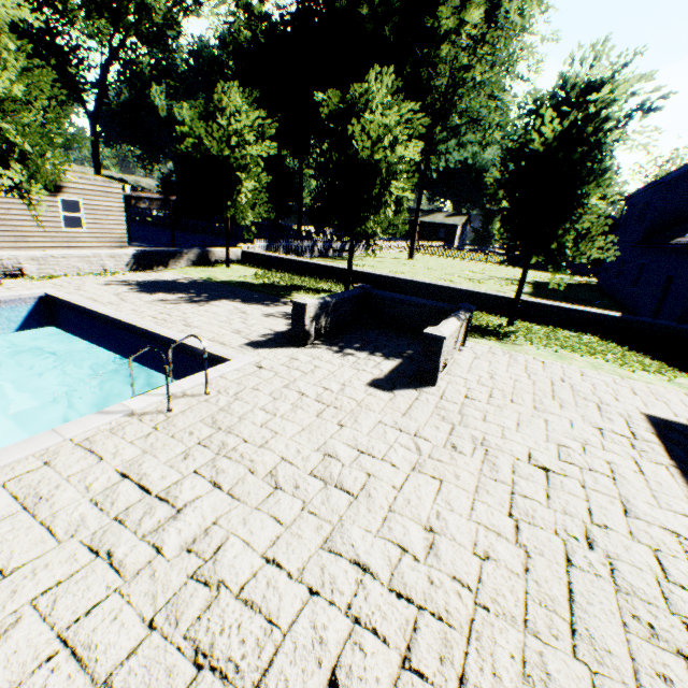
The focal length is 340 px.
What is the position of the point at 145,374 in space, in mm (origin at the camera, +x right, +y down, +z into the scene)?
(-4977, 769, 8633)

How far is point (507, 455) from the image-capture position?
4.89 meters

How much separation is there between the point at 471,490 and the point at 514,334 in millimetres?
8254

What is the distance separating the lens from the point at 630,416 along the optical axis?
6.46m

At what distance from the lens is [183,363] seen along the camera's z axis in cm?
779

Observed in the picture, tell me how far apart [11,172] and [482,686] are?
13659 millimetres

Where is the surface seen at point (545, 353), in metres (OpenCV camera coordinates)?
(5.66, 0.26, 9.66)

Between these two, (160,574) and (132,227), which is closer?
(160,574)

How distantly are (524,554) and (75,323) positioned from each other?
37.9ft

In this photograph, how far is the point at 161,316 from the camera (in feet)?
29.9

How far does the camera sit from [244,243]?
31906mm

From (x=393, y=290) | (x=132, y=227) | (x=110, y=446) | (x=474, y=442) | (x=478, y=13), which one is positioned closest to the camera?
(x=110, y=446)

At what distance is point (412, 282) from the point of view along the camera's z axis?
1523 centimetres

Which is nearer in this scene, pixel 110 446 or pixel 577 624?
pixel 577 624

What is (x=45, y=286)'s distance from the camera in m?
10.7

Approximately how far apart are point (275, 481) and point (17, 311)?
10398mm

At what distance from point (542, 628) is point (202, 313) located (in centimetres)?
952

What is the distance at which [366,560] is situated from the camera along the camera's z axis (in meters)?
3.13

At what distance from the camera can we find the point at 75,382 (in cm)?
1059

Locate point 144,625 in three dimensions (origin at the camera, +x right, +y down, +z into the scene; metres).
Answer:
(-1.43, 2.02, 2.47)

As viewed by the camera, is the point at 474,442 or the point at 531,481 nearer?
the point at 531,481

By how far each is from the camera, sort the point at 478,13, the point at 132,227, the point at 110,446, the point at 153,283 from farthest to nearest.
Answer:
the point at 132,227
the point at 478,13
the point at 153,283
the point at 110,446

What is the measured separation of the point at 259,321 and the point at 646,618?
8786 millimetres
